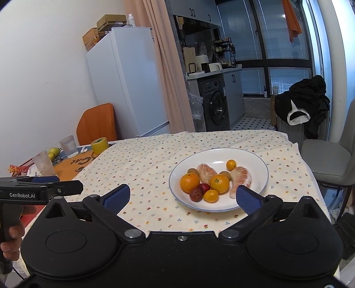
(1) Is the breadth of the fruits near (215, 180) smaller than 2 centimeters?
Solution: No
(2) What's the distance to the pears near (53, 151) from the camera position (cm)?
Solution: 76.5 centimeters
